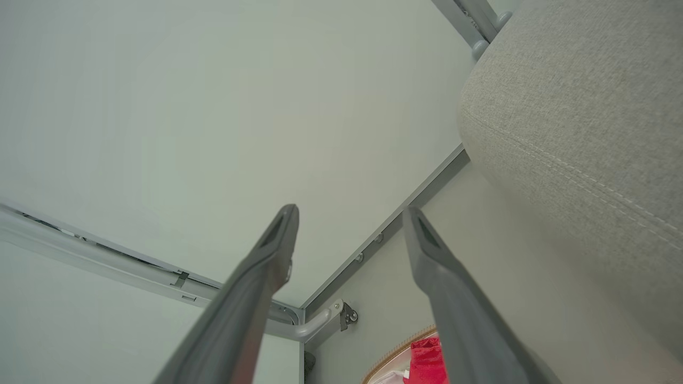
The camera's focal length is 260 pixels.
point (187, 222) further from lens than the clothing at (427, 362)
yes
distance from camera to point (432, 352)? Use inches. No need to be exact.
16 in
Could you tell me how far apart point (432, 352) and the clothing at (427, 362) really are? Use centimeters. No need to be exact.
3 cm
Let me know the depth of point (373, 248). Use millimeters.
910 mm
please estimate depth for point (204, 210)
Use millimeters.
703 mm
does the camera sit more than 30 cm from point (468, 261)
yes
